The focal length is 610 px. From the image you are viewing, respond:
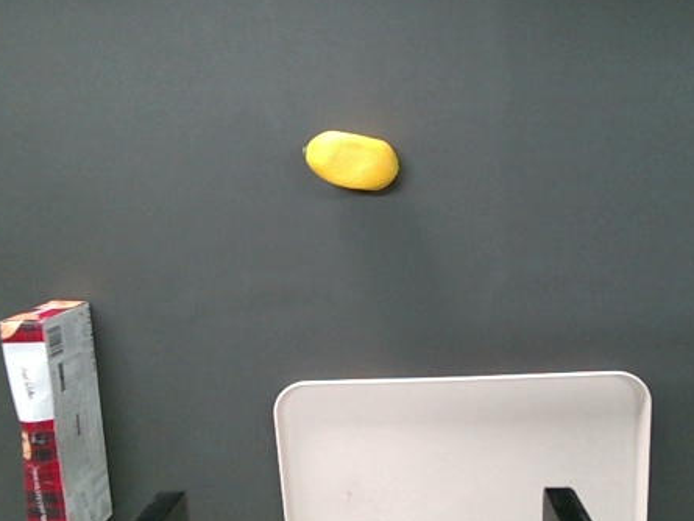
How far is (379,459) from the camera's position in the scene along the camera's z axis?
0.619 m

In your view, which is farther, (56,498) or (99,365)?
(99,365)

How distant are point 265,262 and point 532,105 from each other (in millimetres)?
295

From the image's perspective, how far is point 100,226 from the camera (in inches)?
24.68

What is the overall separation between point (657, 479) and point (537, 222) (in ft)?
0.975

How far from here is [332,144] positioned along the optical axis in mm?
557

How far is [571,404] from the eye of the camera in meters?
0.584

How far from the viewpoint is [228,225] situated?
608mm

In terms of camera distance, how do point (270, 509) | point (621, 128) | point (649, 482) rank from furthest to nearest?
point (270, 509), point (649, 482), point (621, 128)

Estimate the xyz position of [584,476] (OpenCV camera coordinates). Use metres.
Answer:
(0.245, 0.223, 0.592)

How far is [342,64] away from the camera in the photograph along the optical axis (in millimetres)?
573

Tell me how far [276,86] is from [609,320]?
38.9cm

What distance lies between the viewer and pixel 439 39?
55.8 centimetres

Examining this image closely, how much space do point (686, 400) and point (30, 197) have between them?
0.684m

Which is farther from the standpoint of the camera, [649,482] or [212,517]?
[212,517]

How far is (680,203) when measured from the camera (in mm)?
545

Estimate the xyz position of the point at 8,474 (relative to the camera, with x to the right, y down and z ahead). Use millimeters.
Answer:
(-367, 235, 681)

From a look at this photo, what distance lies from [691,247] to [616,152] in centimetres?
11.7

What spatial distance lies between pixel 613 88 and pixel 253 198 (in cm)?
35.3

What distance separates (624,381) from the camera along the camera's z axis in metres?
0.573

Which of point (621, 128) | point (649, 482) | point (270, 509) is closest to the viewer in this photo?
point (621, 128)

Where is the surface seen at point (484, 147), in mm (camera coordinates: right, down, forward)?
(129, -106, 564)

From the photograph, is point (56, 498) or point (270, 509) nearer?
point (56, 498)
